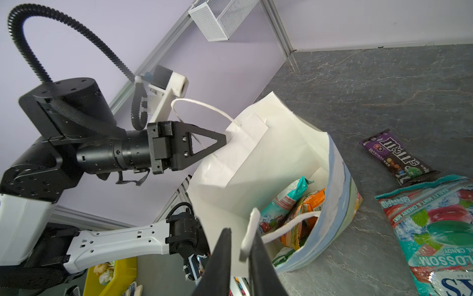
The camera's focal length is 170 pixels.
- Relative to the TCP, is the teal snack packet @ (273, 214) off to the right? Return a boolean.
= True
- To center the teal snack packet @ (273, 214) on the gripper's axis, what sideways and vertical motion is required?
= 0.069 m right and 0.175 m down
